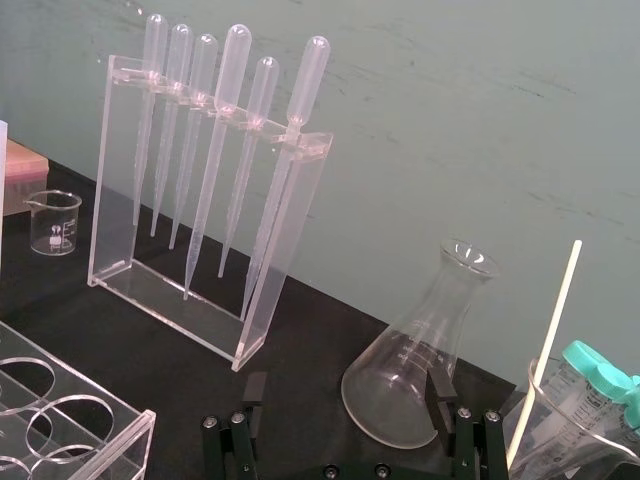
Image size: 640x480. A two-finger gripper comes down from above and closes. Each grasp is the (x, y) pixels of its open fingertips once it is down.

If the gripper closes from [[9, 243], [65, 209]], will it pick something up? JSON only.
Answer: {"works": true}

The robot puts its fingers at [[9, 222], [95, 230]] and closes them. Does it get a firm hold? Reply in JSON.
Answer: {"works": true}

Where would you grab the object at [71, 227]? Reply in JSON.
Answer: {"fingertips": [[9, 227], [93, 229]]}

